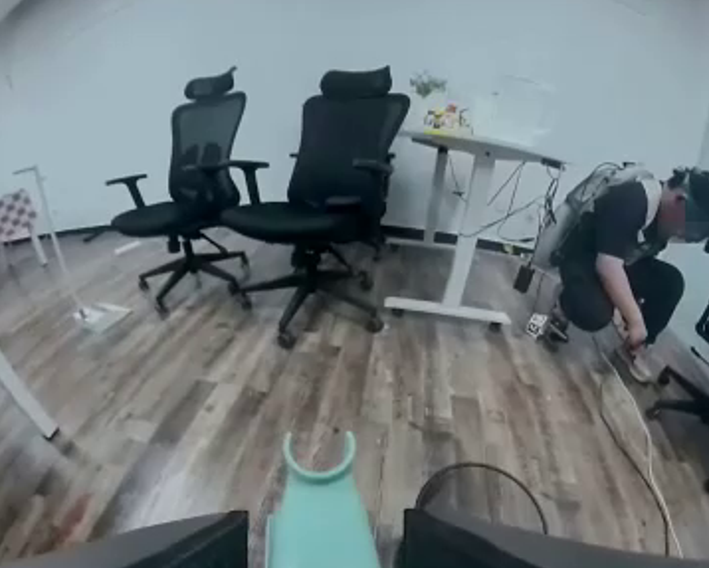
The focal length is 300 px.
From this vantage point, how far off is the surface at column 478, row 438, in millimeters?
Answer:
789 millimeters.
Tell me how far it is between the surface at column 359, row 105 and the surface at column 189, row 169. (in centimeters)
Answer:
80.8 centimeters.
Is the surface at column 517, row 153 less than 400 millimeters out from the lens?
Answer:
No.
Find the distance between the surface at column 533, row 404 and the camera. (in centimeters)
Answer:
93.0 centimeters.
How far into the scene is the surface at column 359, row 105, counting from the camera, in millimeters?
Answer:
1393 millimeters.
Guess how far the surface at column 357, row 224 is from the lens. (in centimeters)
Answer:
111.0 centimeters.
